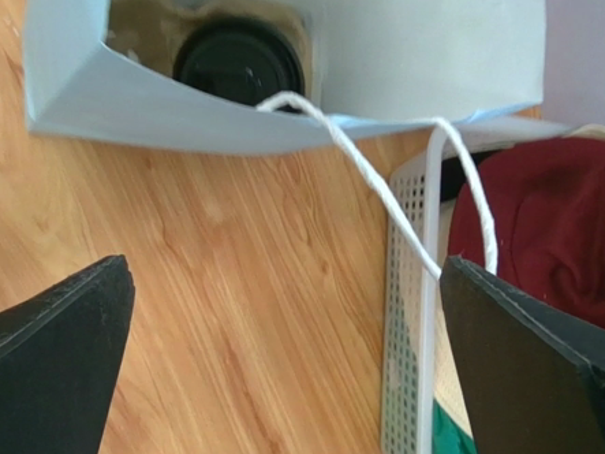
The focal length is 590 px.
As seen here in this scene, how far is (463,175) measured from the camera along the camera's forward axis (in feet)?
1.690

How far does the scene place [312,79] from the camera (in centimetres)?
47.9

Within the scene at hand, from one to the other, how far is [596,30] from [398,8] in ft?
1.014

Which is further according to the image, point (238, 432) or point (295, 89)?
point (238, 432)

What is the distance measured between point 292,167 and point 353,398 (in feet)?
0.725

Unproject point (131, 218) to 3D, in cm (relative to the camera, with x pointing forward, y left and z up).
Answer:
(45.0, 13.2, 0.7)

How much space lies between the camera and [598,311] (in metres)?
0.398

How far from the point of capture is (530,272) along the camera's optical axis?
43.6 centimetres

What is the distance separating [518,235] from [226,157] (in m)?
0.238

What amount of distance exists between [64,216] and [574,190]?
0.387 metres

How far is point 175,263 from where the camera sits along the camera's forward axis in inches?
18.42

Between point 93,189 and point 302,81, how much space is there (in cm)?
17.9

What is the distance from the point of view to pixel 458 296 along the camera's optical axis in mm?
138

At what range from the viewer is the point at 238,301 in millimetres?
495

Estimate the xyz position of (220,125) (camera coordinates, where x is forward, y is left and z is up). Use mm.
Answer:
(251, 35, 44)

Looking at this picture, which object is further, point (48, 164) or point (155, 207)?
point (155, 207)

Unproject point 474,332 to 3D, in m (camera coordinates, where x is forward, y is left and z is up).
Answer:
(0.126, -0.036, -0.022)

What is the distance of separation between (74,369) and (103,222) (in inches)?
13.69

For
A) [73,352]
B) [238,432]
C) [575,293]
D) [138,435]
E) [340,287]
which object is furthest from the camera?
[340,287]

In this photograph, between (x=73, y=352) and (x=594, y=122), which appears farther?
(x=594, y=122)

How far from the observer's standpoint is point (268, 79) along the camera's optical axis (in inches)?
14.59

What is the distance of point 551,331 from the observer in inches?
3.78

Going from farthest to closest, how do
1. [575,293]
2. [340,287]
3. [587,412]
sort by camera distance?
[340,287] > [575,293] > [587,412]
